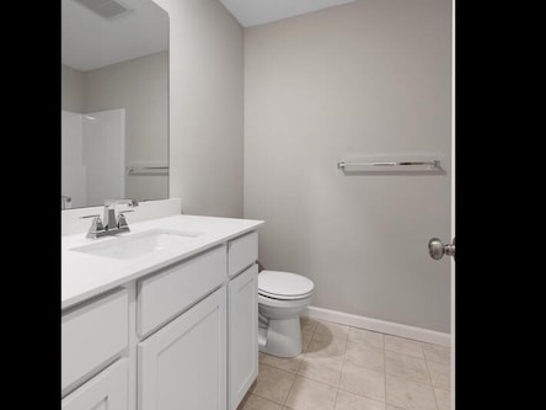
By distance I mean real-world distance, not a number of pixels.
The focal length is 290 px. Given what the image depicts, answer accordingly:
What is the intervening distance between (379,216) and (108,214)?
163 cm

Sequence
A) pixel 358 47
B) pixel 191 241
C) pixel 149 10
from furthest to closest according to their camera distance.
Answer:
pixel 358 47 → pixel 149 10 → pixel 191 241

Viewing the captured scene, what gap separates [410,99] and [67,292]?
6.67ft

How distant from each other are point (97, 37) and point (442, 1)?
1.99 m

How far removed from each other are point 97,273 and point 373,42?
2.08 m

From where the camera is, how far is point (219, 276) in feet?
3.75

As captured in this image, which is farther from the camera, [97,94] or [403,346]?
[403,346]

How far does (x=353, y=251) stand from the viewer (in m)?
2.13

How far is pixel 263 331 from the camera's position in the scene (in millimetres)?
1914

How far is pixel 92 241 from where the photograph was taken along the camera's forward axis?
1077 millimetres

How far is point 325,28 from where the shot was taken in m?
2.03

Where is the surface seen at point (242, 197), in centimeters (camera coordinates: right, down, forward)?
(-25, -7, 238)

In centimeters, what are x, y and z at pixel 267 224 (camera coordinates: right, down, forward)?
(-5, 15, 235)

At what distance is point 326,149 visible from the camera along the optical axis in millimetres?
2125

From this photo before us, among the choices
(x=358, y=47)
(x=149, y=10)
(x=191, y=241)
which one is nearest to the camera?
(x=191, y=241)

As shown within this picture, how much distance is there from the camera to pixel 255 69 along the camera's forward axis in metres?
2.26

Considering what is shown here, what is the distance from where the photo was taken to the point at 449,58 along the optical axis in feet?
5.85

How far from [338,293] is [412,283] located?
486 millimetres

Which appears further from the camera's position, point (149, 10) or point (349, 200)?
point (349, 200)

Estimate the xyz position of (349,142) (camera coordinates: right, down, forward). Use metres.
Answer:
(0.54, -0.45, 2.06)

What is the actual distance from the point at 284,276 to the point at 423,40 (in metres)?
1.76

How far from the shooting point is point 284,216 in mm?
2294

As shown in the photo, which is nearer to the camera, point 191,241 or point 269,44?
point 191,241
